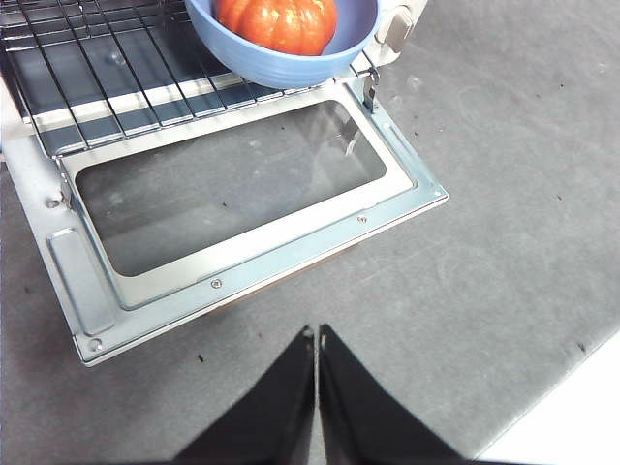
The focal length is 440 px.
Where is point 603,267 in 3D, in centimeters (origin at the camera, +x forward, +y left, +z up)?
(43.8, -28.3, -3.5)

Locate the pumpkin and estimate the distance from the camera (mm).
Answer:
(277, 20), 291 mm

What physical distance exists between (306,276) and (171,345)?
0.11 meters

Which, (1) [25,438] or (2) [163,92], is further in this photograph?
(2) [163,92]

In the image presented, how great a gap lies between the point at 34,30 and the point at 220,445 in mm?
383

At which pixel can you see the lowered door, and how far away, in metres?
[243, 204], 0.362 metres

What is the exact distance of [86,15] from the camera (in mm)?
366

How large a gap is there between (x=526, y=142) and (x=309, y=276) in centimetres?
30.9

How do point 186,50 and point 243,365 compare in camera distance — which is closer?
point 243,365

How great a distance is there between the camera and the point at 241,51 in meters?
0.27

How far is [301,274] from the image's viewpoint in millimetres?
350

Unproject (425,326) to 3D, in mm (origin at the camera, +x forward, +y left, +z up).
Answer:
(358, -88, -76)

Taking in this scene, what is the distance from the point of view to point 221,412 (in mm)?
290

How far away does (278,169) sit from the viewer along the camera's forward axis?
0.39m

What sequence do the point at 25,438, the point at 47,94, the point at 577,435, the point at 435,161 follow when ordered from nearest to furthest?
the point at 25,438, the point at 47,94, the point at 577,435, the point at 435,161

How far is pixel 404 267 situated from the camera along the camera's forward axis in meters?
0.38

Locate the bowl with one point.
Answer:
[291,62]

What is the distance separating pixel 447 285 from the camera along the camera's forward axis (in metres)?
0.38

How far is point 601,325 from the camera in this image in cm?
40.6

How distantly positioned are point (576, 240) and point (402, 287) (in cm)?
20.8
